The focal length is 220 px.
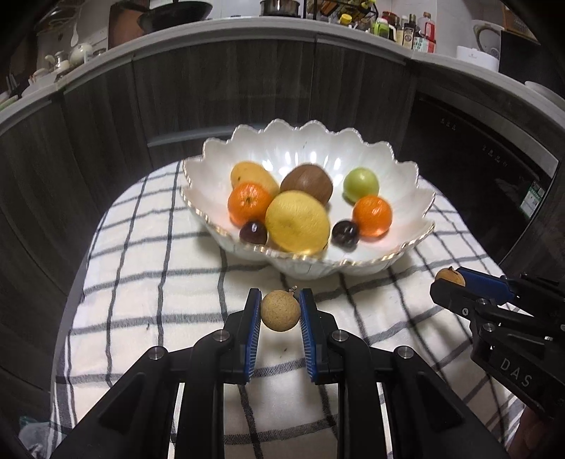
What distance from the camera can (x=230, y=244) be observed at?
15.5 cm

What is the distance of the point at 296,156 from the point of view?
1.100 ft

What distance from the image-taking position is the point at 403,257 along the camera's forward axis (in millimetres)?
224

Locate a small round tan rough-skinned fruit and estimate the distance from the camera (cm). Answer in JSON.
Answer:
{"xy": [281, 311], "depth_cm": 10.8}

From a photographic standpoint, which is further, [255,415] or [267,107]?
[267,107]

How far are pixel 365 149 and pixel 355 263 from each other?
236mm

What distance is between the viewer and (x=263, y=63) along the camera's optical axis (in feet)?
1.67

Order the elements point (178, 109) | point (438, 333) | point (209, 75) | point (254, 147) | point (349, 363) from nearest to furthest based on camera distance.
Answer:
point (349, 363) → point (438, 333) → point (254, 147) → point (209, 75) → point (178, 109)

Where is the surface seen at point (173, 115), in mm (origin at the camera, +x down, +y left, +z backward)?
(-422, 362, -587)

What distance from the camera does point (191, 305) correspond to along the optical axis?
17.6 cm

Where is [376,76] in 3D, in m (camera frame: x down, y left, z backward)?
(-0.584, -0.346, -0.554)

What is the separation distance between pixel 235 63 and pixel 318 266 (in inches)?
27.07

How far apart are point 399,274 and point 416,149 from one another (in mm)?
704

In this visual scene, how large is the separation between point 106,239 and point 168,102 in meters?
0.58

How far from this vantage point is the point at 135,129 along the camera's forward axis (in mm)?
575

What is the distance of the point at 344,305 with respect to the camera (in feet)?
0.60

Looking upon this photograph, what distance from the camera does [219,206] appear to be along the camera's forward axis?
23.9 centimetres

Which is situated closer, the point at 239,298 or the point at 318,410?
the point at 318,410
